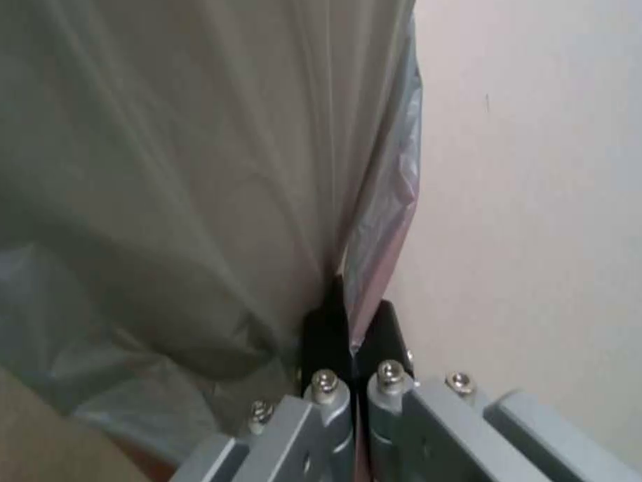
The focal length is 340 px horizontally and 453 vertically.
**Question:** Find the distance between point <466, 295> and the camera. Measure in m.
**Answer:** approximately 0.599 m

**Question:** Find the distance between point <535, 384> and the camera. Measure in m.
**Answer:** approximately 0.572 m

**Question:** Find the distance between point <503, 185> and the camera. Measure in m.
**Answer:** approximately 0.546 m

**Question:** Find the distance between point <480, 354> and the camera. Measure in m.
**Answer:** approximately 0.606 m

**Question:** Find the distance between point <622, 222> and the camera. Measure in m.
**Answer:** approximately 0.485 m

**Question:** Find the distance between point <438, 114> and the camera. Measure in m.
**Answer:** approximately 0.572 m

